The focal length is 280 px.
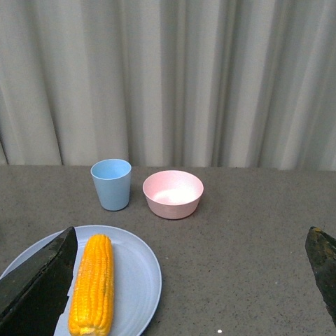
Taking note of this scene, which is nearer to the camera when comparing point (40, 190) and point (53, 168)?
point (40, 190)

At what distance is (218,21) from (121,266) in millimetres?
494

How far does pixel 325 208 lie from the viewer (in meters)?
0.569

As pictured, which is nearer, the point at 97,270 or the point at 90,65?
the point at 97,270

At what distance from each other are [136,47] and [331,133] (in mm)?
506

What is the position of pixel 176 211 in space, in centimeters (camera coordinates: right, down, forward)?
(1.5, 8.1, 51.4)

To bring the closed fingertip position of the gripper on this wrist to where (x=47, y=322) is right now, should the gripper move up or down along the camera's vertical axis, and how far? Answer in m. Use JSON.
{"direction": "down", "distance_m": 0.021}

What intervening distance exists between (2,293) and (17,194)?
1.997ft

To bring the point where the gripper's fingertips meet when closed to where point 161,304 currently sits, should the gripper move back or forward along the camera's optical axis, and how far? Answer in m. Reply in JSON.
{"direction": "forward", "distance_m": 0.276}

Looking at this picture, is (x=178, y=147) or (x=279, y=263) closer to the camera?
(x=279, y=263)

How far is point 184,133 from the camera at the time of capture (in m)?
0.713

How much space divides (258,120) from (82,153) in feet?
1.450

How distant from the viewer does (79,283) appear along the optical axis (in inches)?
13.81

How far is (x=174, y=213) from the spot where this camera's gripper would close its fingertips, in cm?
42.1

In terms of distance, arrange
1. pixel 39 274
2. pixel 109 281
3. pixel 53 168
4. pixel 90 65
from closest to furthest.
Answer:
pixel 39 274
pixel 109 281
pixel 90 65
pixel 53 168

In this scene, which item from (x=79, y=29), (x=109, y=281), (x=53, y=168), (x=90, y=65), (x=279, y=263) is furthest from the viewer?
(x=53, y=168)

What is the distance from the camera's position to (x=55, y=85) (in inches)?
24.56

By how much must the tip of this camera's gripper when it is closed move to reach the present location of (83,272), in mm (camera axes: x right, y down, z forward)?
(-119, 115, 267)

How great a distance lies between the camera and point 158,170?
0.707 m

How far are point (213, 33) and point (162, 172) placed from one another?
305mm

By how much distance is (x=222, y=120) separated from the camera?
0.696m

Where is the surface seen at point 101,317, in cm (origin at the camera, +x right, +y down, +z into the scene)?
(-7.7, 17.1, 31.4)

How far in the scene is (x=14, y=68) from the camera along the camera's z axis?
0.575m

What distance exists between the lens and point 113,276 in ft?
1.244

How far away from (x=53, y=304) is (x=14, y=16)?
2.033 feet

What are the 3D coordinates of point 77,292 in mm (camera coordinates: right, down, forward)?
(-111, 155, 339)

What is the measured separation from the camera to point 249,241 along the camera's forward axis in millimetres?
483
